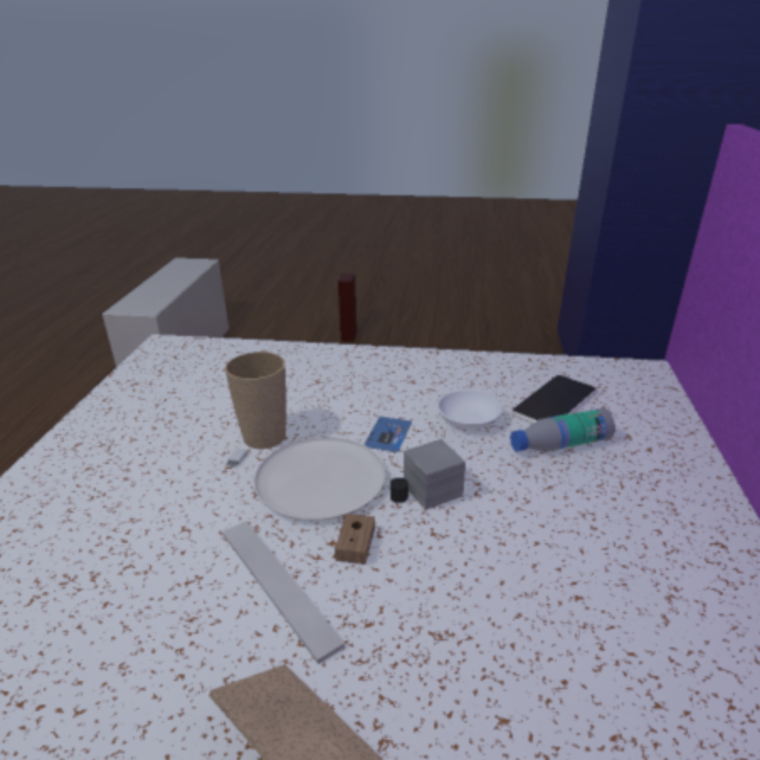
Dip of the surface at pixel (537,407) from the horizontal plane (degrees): 0 degrees
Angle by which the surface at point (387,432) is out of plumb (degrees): 90 degrees
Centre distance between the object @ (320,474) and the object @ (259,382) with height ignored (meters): 0.142 meters
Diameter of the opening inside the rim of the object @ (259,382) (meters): 0.078 meters
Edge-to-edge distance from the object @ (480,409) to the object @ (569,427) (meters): 0.041 meters
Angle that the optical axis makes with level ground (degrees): 29 degrees
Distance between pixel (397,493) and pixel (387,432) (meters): 0.161 meters
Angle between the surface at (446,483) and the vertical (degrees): 0 degrees
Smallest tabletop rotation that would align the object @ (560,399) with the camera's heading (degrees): 42 degrees
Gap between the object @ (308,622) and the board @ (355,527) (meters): 0.055 meters
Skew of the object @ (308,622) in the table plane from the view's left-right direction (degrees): 54 degrees
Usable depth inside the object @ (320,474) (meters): 0.010 meters
